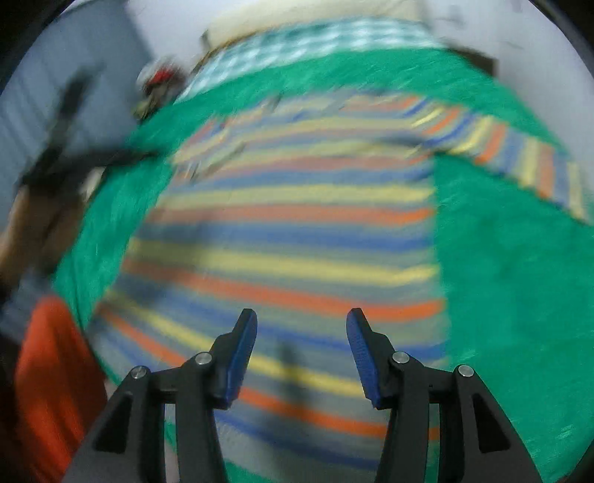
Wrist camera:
**Tell me whether point (371,332) is closer to the camera than point (345,301).**
yes

**Find the distance between point (345,301) and point (246,152). Report lengths in millimeters. Just the number.**
264

**Estimate how far from the lens point (224,399) is. Report lengths in millimeters. Just the number.**
63

**Checking: how far is point (231,154) from my camera right now, in millimeters? Just the number.**
324

**Which one is farther, camera-wise: point (283,145) or point (400,279)?**
point (283,145)

